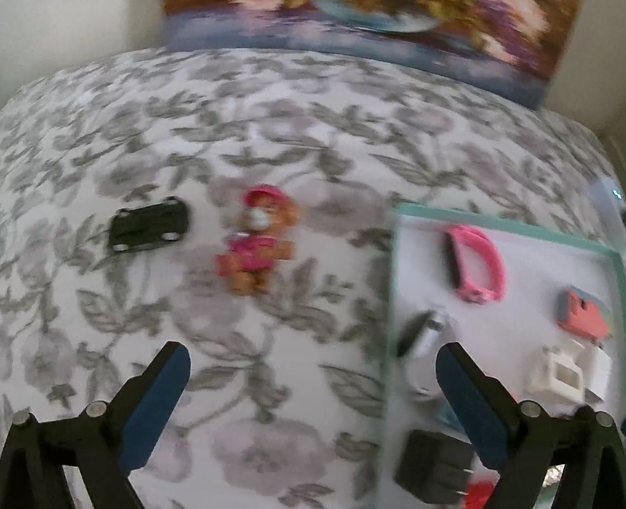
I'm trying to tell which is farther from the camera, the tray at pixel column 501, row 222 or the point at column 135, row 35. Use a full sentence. Between the tray at pixel column 501, row 222 and the point at column 135, row 35, the greater distance from the camera belongs to the point at column 135, row 35.
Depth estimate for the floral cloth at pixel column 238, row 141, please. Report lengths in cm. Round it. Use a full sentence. From the lens, the floral cloth at pixel column 238, row 141 is about 28 centimetres away.
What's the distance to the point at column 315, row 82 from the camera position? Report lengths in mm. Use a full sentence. The point at column 315, row 82 has a depth from the camera of 325 millimetres.
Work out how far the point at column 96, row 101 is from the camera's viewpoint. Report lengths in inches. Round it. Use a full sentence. The distance from the camera to the point at column 96, row 101 is 13 inches.
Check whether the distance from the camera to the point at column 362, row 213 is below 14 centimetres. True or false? False
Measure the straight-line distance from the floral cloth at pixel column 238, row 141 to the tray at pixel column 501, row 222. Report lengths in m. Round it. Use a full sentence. The estimated distance from the tray at pixel column 501, row 222 to the floral cloth at pixel column 238, row 141 is 0.25 metres.
